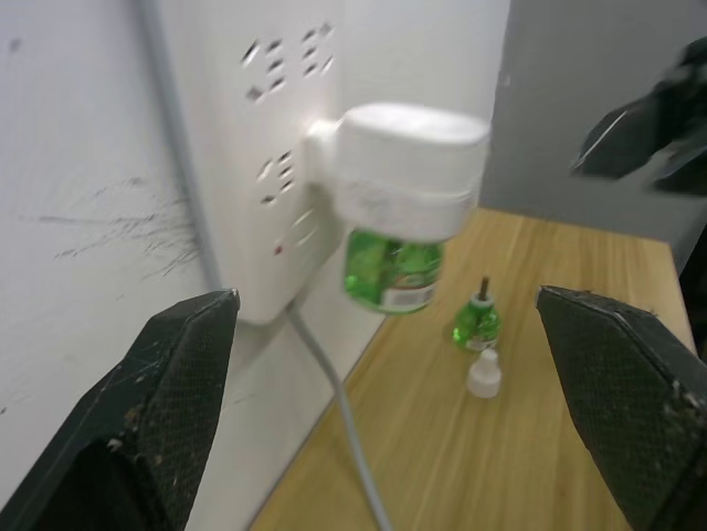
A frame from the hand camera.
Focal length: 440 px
What's the depth of the spot at pixel (447, 429) in this frame? Tell me briefly.
=> The spot at pixel (447, 429) sits 342 millimeters from the camera.
Measure the straight-line distance from the spot at pixel (202, 335) to the spot at pixel (298, 221). Use a full sentence.
=> The actual distance between the spot at pixel (202, 335) and the spot at pixel (298, 221) is close to 126 millimeters.
Verify: the spot at pixel (283, 141) has smaller depth from the camera than the spot at pixel (202, 335).
=> No.
distance from camera to the spot at pixel (177, 65)? Use a full sentence.
=> From where the picture was taken, the spot at pixel (177, 65) is about 133 millimeters away.
Work out which of the spot at pixel (298, 221) and the spot at pixel (662, 501) is closer to the camera. Use a full sentence.
=> Between the spot at pixel (298, 221) and the spot at pixel (662, 501), the one that comes first in depth is the spot at pixel (662, 501).
What distance separates the spot at pixel (53, 306) from the camera? Use a full sentence.
=> In camera coordinates, the spot at pixel (53, 306) has a depth of 141 millimeters.
How far from the spot at pixel (283, 141) is the spot at pixel (447, 429)? Use a full sentence.
=> Taking depth into account, the spot at pixel (447, 429) and the spot at pixel (283, 141) are 266 millimeters apart.
